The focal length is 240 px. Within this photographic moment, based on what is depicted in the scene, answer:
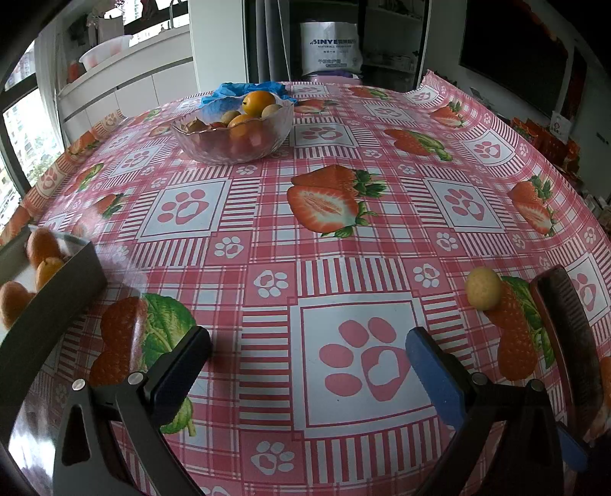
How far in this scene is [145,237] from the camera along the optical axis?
152 millimetres

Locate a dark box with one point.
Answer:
[57,297]

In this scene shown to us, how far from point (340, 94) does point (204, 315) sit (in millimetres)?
453

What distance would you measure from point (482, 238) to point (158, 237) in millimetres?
256

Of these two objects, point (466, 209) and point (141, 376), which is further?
point (466, 209)

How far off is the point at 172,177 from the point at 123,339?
165 mm

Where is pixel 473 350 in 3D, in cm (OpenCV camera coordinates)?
(9.5, 5.2, 10.4)

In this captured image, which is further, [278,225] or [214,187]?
[214,187]

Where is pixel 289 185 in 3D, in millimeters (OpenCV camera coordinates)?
(-15, -61, 185)

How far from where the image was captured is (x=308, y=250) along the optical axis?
5.70 inches

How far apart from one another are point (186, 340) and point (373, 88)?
569mm

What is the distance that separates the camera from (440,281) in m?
0.132

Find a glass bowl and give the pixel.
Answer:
[228, 134]

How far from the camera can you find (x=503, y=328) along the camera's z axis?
110 mm

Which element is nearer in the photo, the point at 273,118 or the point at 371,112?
the point at 273,118

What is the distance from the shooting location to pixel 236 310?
0.121m

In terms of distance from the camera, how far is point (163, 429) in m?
0.079

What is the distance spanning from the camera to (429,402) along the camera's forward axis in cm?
9.0

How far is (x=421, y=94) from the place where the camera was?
38.7 cm

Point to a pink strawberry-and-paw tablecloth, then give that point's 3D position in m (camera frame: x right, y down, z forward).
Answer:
[324,236], at (0.011, -0.016, 0.151)

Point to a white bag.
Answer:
[330,45]
